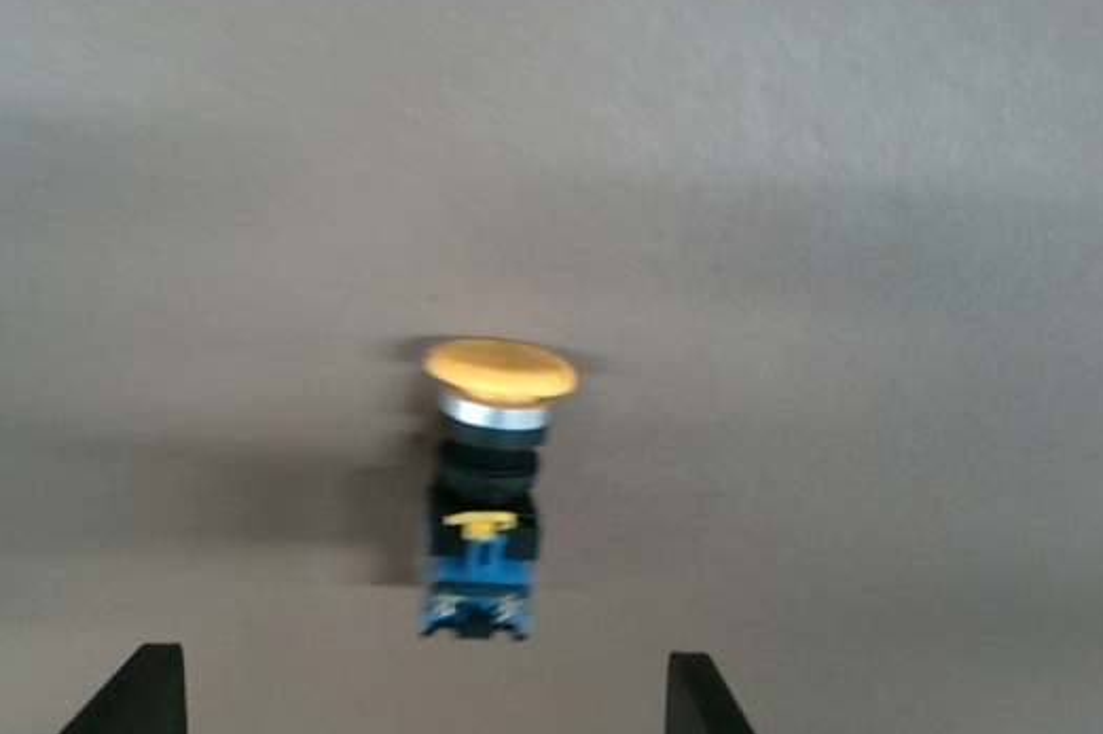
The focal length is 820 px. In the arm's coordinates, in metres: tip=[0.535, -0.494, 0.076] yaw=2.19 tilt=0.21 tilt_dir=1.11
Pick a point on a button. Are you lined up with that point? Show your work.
Button: pixel (483, 491)
Where the gripper would land: (415, 519)
Gap right in the image ≈ 0.018 m
Gap up in the image ≈ 0.022 m
Image right, in the arm's axes = (cos(yaw), sin(yaw)) = (cos(2.19), sin(2.19)) = (-0.580, 0.814)
Image up, in the arm's axes = (-sin(yaw), cos(yaw)) = (-0.814, -0.580)
Move = gap right · image right + gap up · image up = 0.018 · (-0.580, 0.814) + 0.022 · (-0.814, -0.580) = (-0.028, 0.002) m
Goal = tip + move = (0.535, -0.494) + (-0.028, 0.002) = (0.507, -0.492) m
Length of the move = √((-0.028)² + 0.002²) = 0.028 m
Lined up (within 0.02 m)? 0.028 ≥ 0.02, so no
